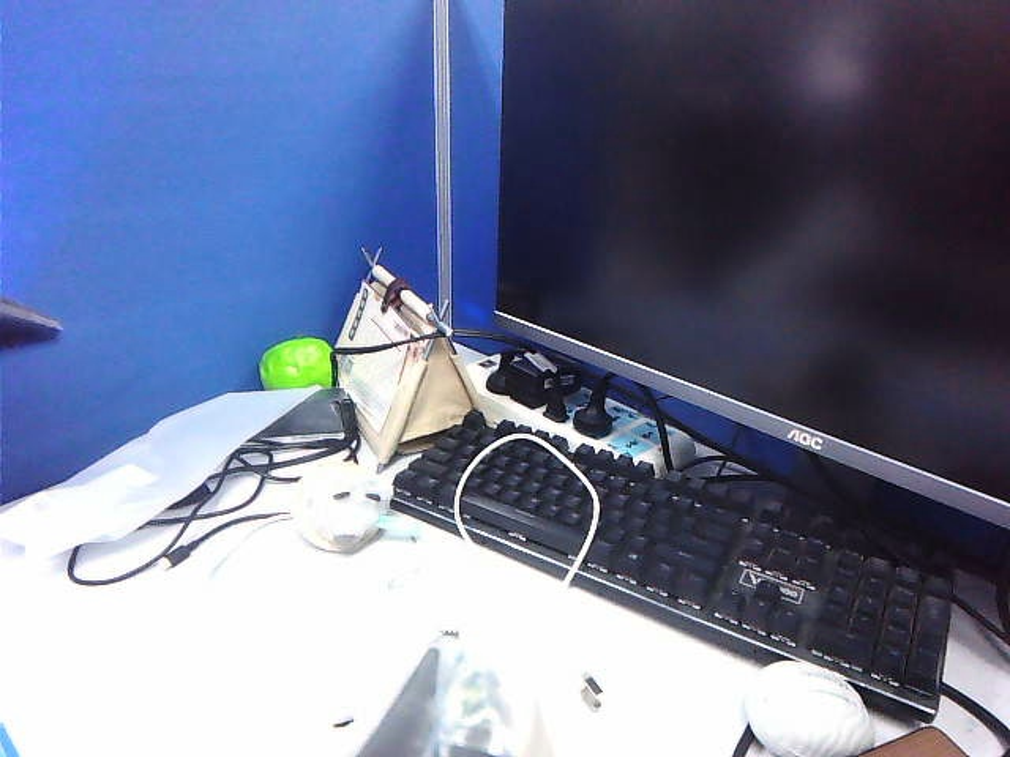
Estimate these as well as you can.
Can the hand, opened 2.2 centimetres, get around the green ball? No.
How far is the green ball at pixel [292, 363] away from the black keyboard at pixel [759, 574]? Around 48.9 centimetres.
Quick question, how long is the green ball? Around 7.3 centimetres.
